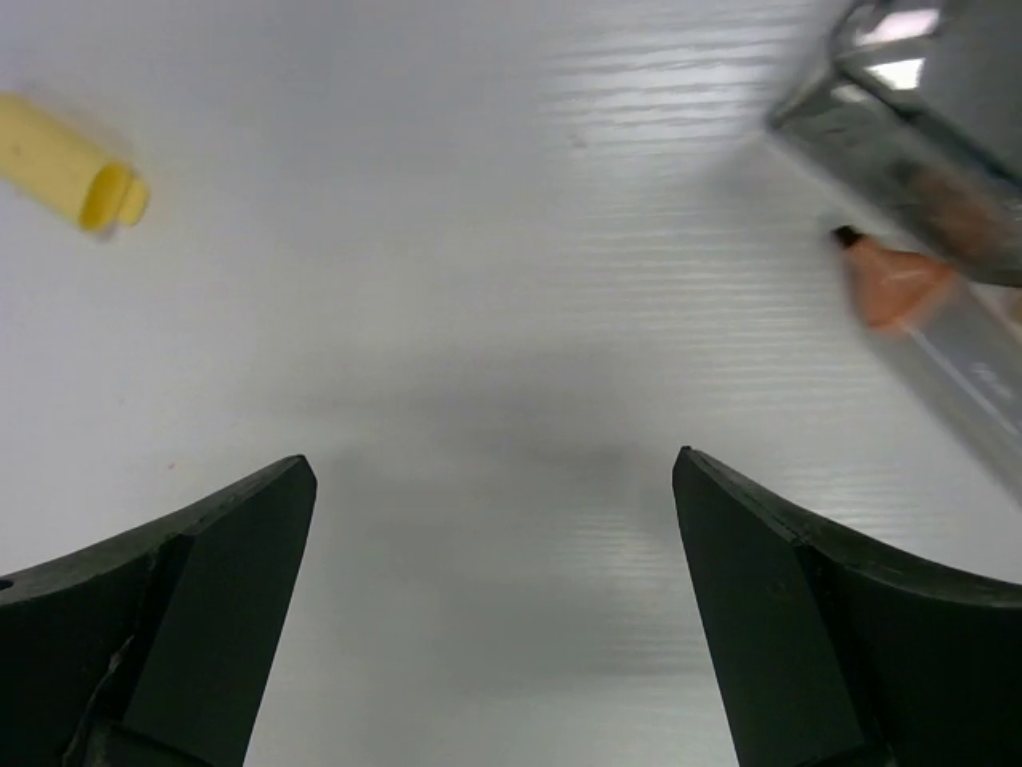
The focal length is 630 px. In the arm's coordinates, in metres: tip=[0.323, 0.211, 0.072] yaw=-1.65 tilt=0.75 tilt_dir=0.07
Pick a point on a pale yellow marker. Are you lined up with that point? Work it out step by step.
Pale yellow marker: pixel (48, 160)
Going straight down, the gripper lands at: (519, 430)
Error right in the picture ≈ -0.134 m
Error up in the picture ≈ 0.083 m
Picture right, in the arm's axes = (cos(yaw), sin(yaw)) = (cos(-1.65), sin(-1.65)) = (-0.079, -0.997)
Picture up, in the arm's axes = (-sin(yaw), cos(yaw)) = (0.997, -0.079)
Move = error right · picture right + error up · picture up = -0.134 · (-0.079, -0.997) + 0.083 · (0.997, -0.079) = (0.093, 0.127) m
Target = tip + move = (0.323, 0.211) + (0.093, 0.127) = (0.416, 0.338) m
Distance to move = √(0.093² + 0.127²) = 0.157 m
Lined up (within 0.02 m)? 0.157 ≥ 0.02, so no
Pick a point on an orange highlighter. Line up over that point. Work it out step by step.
Orange highlighter: pixel (942, 339)
Going straight down, the gripper lands at: (519, 430)
Error right in the picture ≈ 0.120 m
Error up in the picture ≈ 0.028 m
Picture right, in the arm's axes = (cos(yaw), sin(yaw)) = (cos(-1.65), sin(-1.65)) = (-0.079, -0.997)
Picture up, in the arm's axes = (-sin(yaw), cos(yaw)) = (0.997, -0.079)
Move = error right · picture right + error up · picture up = 0.120 · (-0.079, -0.997) + 0.028 · (0.997, -0.079) = (0.018, -0.122) m
Target = tip + move = (0.323, 0.211) + (0.018, -0.122) = (0.341, 0.089) m
Distance to move = √(0.018² + (-0.122)²) = 0.123 m
Lined up to begin with (within 0.02 m)? 0.123 ≥ 0.02, so no
